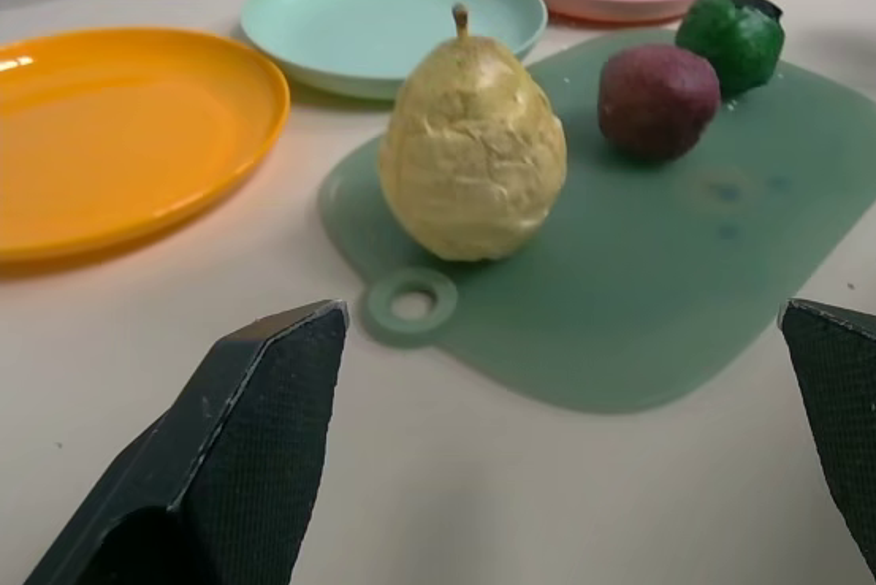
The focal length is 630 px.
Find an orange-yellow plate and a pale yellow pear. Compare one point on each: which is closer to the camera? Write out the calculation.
Orange-yellow plate: pixel (132, 126), depth ≈ 32.6 cm
Pale yellow pear: pixel (472, 149), depth ≈ 21.3 cm
Compare the depths: 21.3 < 32.6
Answer: pale yellow pear
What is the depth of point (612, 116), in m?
0.30
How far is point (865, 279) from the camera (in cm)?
26.7
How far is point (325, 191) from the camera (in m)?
0.29
